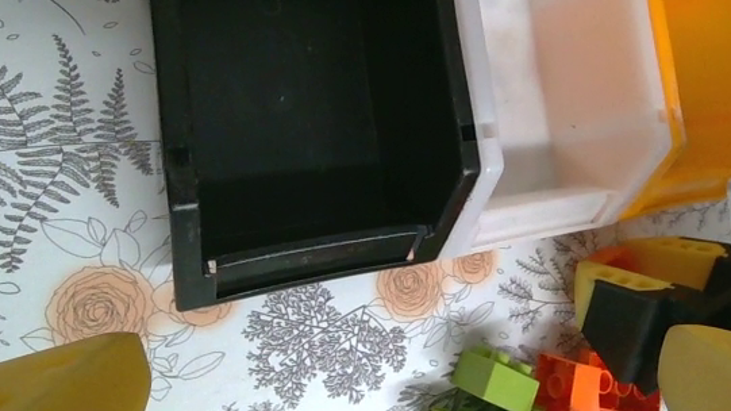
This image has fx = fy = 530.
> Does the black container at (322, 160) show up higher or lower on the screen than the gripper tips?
Higher
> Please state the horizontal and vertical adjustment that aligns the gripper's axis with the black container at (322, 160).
39mm to the left, then 45mm down
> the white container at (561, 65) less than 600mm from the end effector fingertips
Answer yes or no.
Yes
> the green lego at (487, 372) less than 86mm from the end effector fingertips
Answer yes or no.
No
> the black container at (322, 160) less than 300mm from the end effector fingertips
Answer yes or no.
Yes
